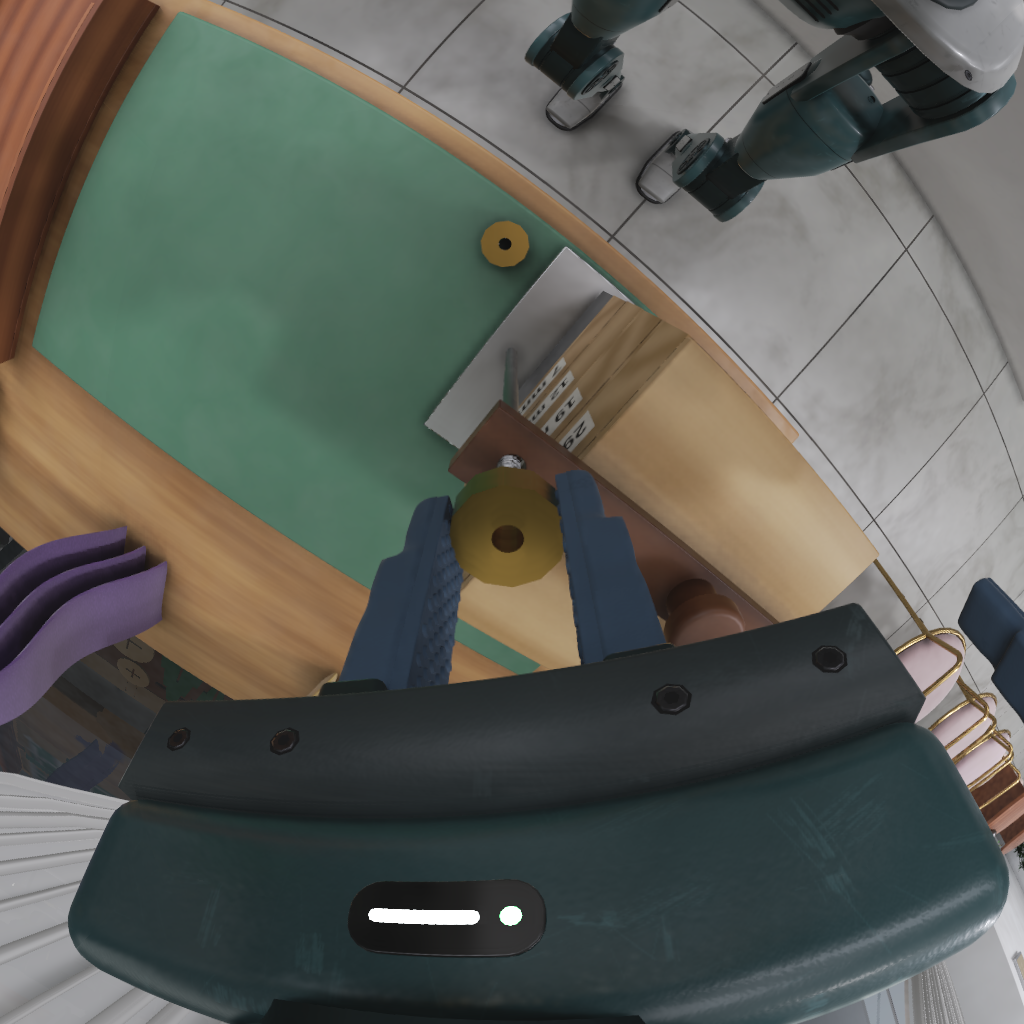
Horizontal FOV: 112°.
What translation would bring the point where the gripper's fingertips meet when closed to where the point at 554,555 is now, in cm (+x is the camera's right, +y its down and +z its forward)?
(1.3, 1.1, -1.1)

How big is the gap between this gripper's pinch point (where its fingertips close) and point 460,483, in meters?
0.269

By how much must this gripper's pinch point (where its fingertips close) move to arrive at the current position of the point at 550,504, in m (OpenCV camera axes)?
(0.011, -0.002, -0.018)

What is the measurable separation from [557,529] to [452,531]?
2.8 cm

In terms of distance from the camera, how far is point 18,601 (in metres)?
0.325

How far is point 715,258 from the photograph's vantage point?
107.9 cm

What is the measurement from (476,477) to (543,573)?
0.106 ft

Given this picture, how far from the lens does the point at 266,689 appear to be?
0.560 m

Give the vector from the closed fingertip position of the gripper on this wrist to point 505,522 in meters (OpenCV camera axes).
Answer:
(-0.001, 0.002, -0.016)

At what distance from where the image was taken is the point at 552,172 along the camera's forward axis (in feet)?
3.268

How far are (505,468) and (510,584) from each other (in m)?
0.033

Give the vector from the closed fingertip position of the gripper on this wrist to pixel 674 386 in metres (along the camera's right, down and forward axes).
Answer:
(0.059, -0.045, 0.024)

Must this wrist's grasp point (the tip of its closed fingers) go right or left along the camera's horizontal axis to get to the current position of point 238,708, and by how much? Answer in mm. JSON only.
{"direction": "left", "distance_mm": 41}

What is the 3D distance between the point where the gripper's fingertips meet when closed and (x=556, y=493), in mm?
20

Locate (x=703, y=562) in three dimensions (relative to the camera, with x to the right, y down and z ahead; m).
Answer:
(0.079, 0.021, 0.205)

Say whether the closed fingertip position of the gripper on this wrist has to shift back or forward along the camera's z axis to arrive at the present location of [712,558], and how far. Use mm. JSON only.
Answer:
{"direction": "forward", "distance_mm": 60}

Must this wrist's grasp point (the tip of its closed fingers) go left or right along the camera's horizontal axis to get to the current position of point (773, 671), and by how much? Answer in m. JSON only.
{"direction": "right", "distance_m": 0.032}

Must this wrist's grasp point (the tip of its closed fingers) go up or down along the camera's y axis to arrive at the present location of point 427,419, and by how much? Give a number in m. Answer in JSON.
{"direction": "up", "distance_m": 0.069}

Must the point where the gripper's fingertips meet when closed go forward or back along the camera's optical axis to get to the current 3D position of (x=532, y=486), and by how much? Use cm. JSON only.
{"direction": "back", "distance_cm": 1.9}

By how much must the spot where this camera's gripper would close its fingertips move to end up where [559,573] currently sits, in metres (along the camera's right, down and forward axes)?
(0.021, 0.025, 0.063)
